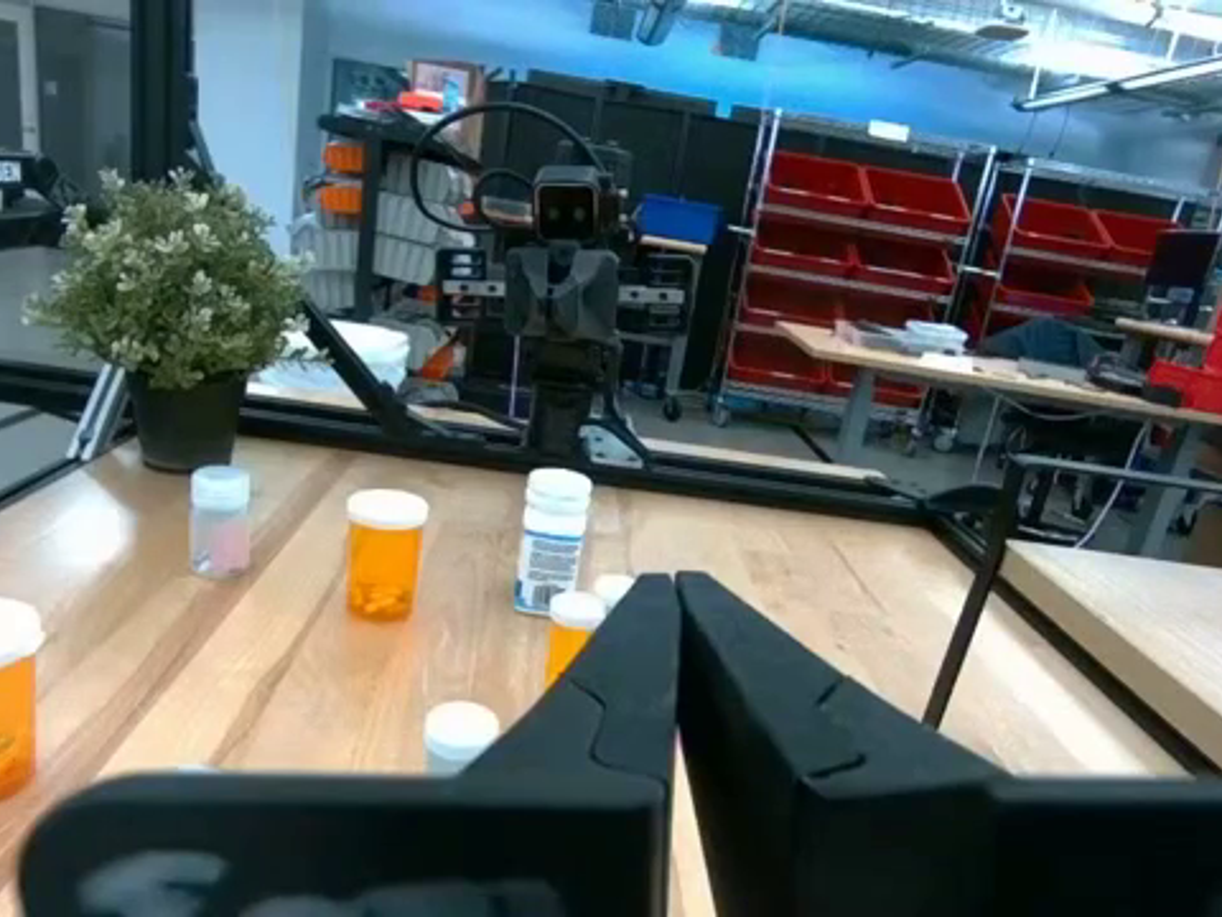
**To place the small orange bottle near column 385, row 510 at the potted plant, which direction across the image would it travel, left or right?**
Left.

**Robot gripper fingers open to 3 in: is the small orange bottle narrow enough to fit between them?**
Yes.

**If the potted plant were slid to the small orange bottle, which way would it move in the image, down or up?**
Down.

